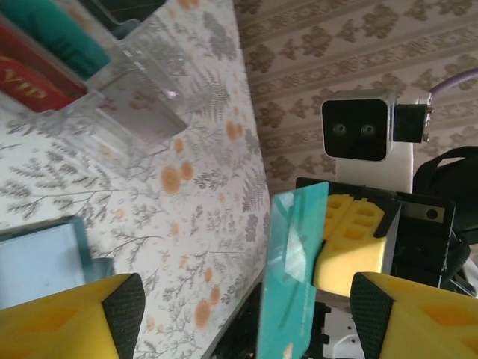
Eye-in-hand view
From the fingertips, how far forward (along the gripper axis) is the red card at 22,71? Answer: 14.9 centimetres
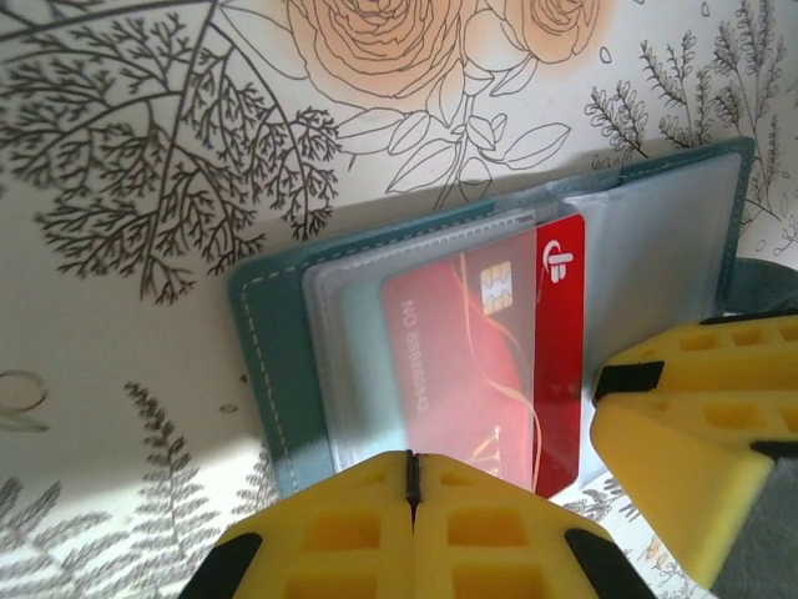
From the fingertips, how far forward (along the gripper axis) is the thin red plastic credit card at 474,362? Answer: 2.5 centimetres
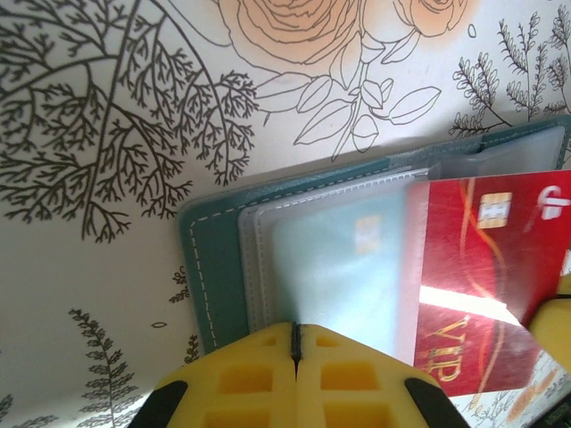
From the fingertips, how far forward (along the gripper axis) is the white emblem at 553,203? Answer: 2.2 centimetres
